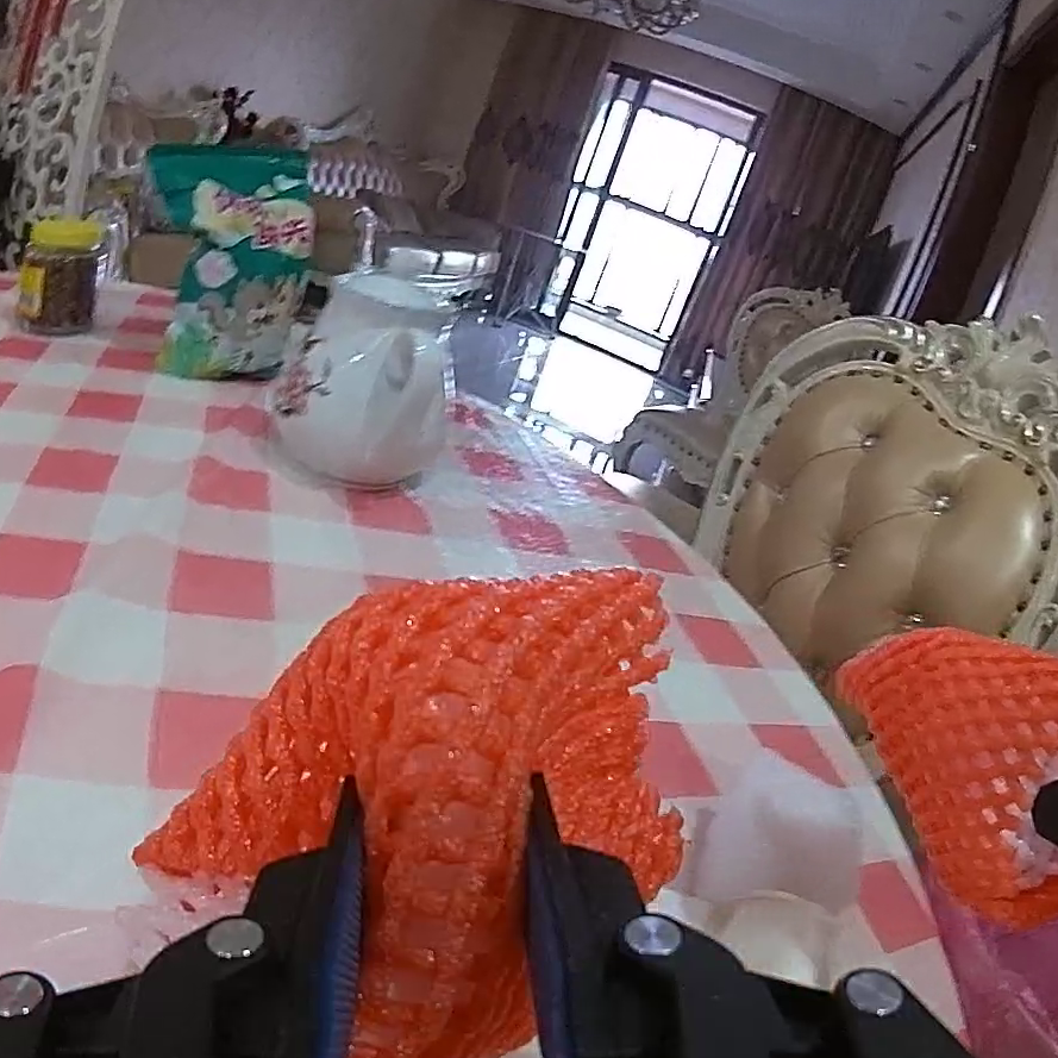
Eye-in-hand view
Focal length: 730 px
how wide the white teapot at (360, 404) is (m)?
0.105 m.

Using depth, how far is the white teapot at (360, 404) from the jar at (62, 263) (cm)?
38.6 cm.

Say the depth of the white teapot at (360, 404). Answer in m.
0.461 m.

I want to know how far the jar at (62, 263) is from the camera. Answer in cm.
57.2 cm.

